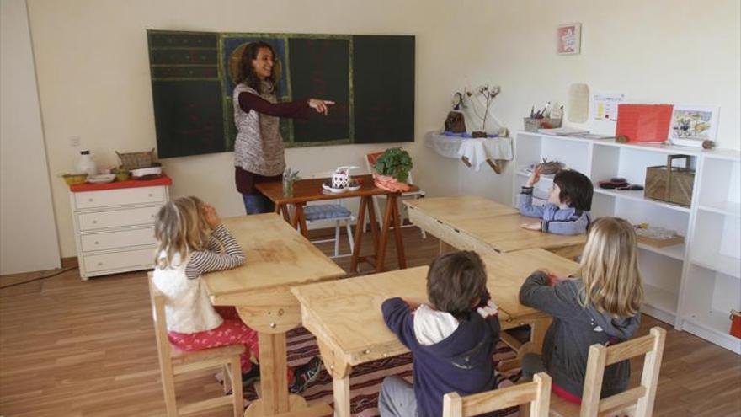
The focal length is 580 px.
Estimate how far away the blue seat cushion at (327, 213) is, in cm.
466.8
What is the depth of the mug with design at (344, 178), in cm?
397.9
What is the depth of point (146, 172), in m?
4.652
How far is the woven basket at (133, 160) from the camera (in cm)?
472.7
